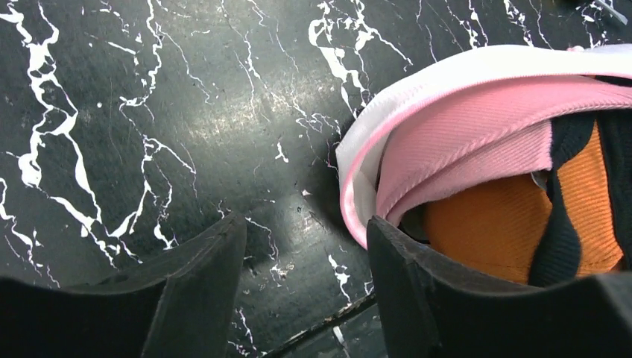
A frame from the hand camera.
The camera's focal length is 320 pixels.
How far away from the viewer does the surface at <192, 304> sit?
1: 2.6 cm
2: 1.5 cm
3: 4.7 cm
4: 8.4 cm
4: 8.4 cm
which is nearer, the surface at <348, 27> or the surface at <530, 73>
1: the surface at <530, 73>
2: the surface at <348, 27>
1: the surface at <530, 73>
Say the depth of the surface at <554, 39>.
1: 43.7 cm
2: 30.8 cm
2: 30.8 cm
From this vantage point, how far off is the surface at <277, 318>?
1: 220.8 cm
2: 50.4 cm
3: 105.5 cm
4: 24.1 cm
4: 24.1 cm
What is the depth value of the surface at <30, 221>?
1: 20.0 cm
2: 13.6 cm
1: 20.0 cm
